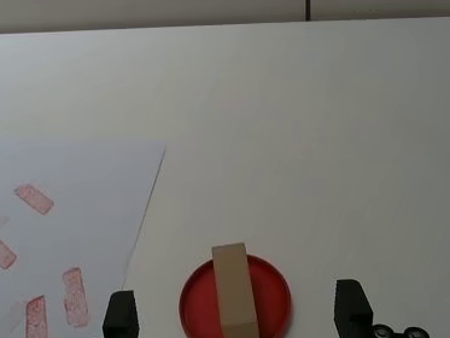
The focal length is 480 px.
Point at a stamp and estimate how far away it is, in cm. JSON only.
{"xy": [234, 295], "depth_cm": 23.8}
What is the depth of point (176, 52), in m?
0.45
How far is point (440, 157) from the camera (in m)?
0.34
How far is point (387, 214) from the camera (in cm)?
31.1
